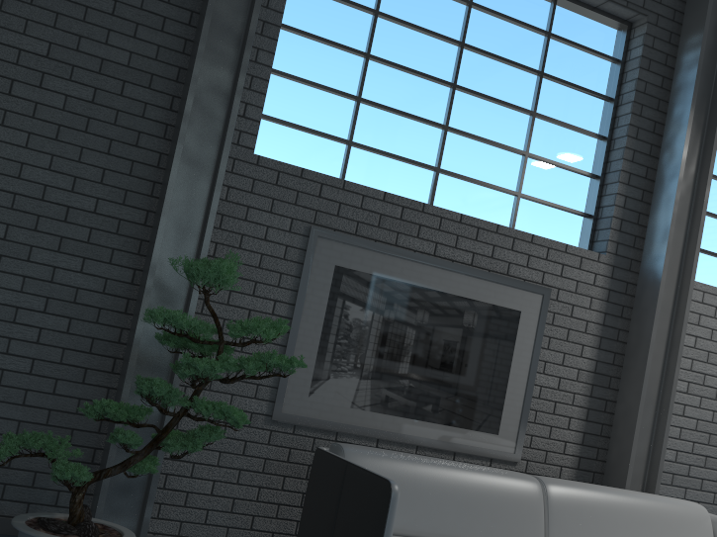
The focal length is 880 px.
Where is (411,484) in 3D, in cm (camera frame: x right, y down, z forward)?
(24, 95, 384)

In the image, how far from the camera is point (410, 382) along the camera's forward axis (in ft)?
15.4

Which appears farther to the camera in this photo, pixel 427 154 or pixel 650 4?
pixel 650 4

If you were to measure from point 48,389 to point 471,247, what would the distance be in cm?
232

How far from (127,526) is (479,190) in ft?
8.77

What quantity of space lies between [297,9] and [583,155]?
6.43 feet

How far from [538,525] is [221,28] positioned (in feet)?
9.07

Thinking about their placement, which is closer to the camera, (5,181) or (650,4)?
(5,181)

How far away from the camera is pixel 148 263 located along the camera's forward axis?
3.98 m

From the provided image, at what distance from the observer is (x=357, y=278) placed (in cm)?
460

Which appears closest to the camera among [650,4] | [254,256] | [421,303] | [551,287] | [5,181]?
[5,181]

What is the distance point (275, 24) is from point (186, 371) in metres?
2.20

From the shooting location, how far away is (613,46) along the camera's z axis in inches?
218

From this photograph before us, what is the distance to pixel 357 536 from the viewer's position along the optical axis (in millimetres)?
3301

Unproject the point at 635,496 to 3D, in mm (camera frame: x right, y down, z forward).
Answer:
(1397, 1152, 4366)

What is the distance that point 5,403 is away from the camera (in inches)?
156

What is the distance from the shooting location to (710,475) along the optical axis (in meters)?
5.45

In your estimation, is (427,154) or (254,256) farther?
(427,154)

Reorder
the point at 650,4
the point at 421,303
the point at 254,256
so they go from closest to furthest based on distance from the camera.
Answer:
the point at 254,256, the point at 421,303, the point at 650,4

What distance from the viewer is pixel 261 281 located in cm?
443

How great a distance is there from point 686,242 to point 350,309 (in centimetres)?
209

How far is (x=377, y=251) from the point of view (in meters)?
4.65

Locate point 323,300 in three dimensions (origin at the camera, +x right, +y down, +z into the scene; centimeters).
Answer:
(-18, 16, 452)
